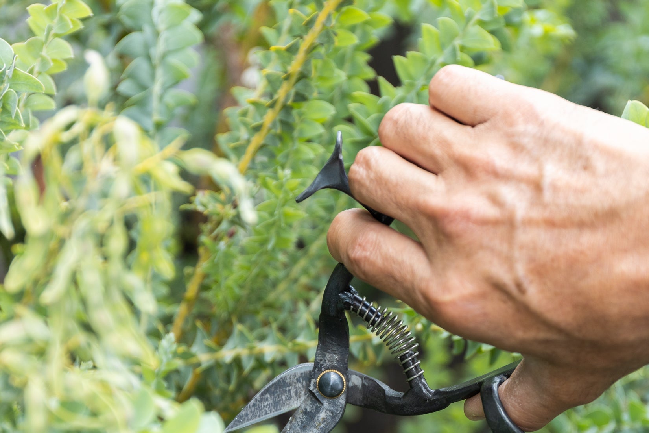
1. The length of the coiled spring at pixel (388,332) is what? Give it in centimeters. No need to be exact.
4 cm
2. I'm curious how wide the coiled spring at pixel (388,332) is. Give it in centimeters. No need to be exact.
1 cm
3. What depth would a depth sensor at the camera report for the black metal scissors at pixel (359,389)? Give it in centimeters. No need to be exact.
40 cm
